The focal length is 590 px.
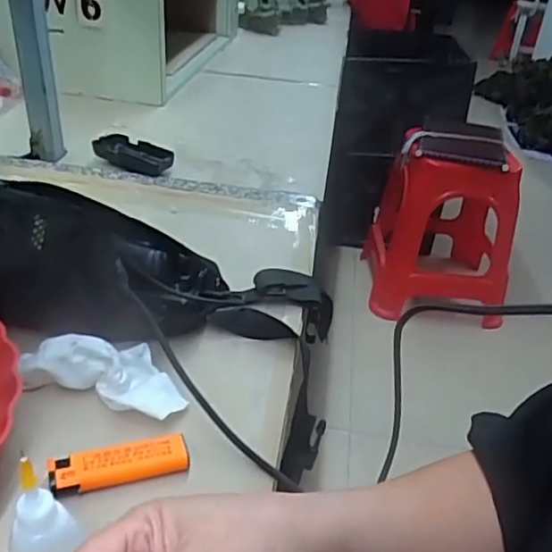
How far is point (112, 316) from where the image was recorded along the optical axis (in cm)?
41.0

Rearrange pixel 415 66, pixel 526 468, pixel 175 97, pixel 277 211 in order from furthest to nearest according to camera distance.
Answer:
pixel 415 66 > pixel 175 97 > pixel 277 211 > pixel 526 468

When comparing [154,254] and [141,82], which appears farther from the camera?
[141,82]

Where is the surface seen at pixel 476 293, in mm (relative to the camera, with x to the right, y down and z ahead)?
(591, 51, 1742)

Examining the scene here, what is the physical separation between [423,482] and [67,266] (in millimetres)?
270

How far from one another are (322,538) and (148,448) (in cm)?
14.0

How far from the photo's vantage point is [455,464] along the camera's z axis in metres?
0.373

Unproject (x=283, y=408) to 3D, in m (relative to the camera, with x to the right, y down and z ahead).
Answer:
(0.005, 0.095, 0.425)

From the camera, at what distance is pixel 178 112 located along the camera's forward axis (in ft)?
3.499

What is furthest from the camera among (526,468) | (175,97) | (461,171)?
(461,171)

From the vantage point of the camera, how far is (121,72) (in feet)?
3.517

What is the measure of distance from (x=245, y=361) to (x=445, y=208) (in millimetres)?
1608

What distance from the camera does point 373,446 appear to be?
1.382m

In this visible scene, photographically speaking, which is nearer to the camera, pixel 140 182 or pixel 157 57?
pixel 140 182

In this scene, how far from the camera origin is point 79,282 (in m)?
0.403

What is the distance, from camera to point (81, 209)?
1.449ft

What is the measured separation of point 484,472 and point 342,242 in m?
1.816

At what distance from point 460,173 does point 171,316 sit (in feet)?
4.259

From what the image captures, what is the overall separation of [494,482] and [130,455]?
0.720ft

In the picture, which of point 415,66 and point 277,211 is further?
point 415,66

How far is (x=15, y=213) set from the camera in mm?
412

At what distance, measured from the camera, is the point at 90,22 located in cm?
101.5

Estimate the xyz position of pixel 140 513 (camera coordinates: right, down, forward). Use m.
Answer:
(-0.060, 0.105, 0.261)
